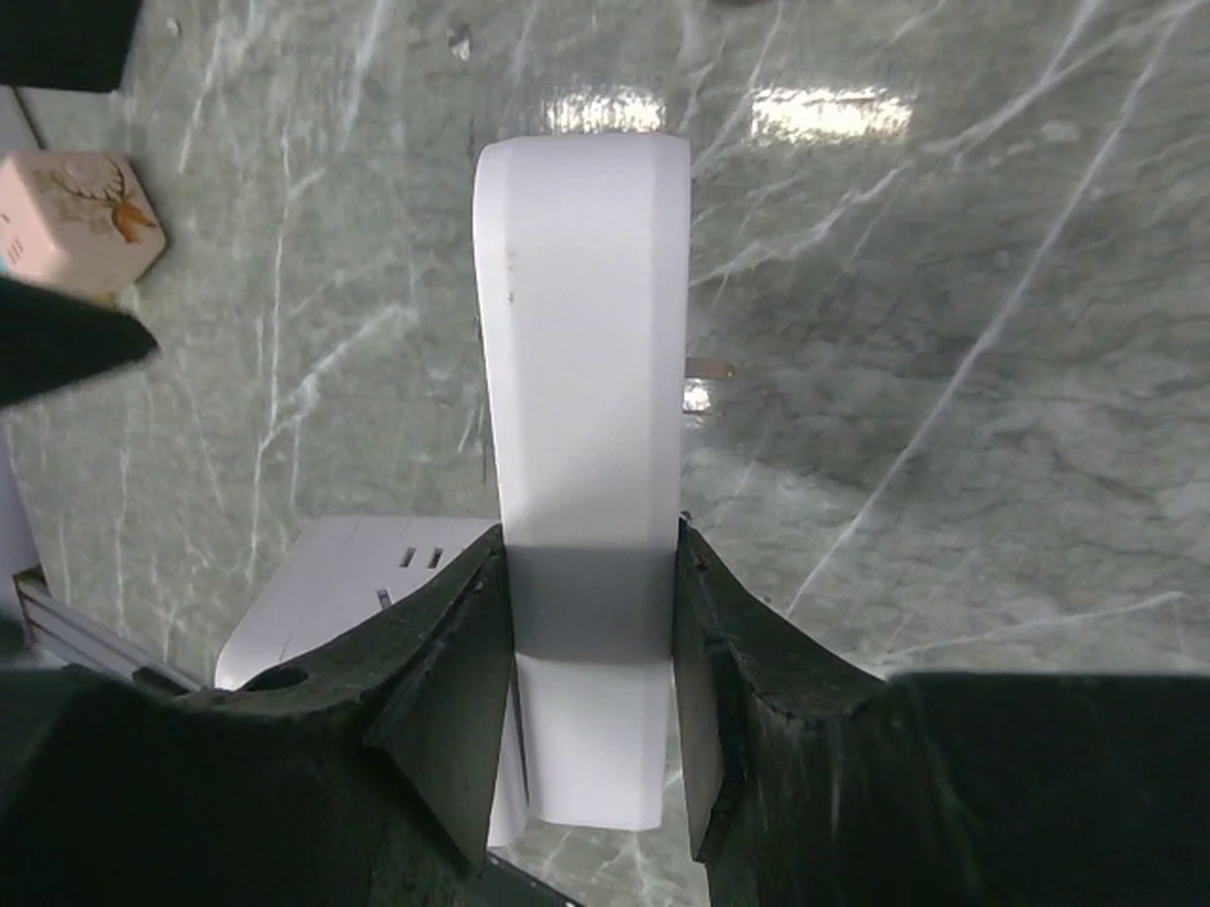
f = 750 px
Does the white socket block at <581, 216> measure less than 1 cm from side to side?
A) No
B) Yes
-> A
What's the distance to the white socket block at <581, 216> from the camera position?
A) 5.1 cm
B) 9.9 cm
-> B
